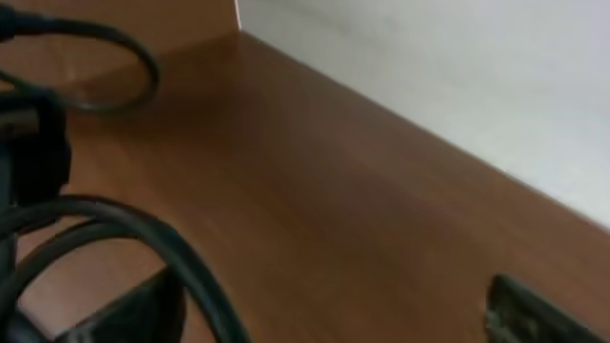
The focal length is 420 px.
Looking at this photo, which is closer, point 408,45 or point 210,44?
point 408,45

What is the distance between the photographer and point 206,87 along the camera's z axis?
87.9 centimetres

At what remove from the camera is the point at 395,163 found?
670 mm

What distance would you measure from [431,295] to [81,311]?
402 mm

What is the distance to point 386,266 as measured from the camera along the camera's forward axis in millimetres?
524

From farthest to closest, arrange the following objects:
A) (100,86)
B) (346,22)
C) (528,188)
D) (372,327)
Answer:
(100,86)
(346,22)
(528,188)
(372,327)

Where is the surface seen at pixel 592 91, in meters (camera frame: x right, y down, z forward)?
(0.355, -0.098, 0.478)

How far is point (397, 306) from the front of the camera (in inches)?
18.98

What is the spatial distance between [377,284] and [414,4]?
0.430 meters

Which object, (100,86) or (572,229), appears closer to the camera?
(572,229)

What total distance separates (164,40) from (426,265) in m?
0.811

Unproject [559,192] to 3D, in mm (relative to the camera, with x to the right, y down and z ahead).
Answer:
(371, 31, 578)

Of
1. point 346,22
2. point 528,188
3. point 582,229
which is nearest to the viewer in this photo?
point 582,229

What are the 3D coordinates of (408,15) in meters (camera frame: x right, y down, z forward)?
(0.168, -0.254, 0.652)

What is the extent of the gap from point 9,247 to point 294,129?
61.7 centimetres

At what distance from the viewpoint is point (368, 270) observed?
520 mm

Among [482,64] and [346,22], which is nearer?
[482,64]

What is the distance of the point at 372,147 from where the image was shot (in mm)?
706

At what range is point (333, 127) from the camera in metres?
0.753

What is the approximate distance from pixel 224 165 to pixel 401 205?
0.948 ft

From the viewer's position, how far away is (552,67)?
1.652 ft

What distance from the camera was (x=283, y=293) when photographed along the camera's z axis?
50.3cm

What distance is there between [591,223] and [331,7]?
1.896 feet
